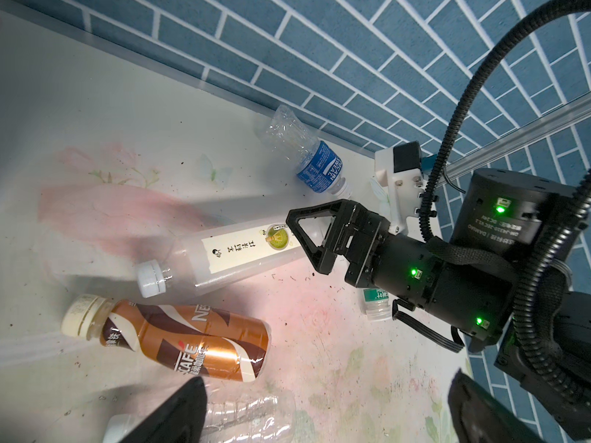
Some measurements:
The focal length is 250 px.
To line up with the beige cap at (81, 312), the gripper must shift left.
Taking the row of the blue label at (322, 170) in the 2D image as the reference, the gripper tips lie below it.
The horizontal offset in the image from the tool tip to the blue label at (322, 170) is 0.2 centimetres to the left.
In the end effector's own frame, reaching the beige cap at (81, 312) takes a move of 19.5 centimetres to the left, 4.8 centimetres down and 9.6 centimetres forward.
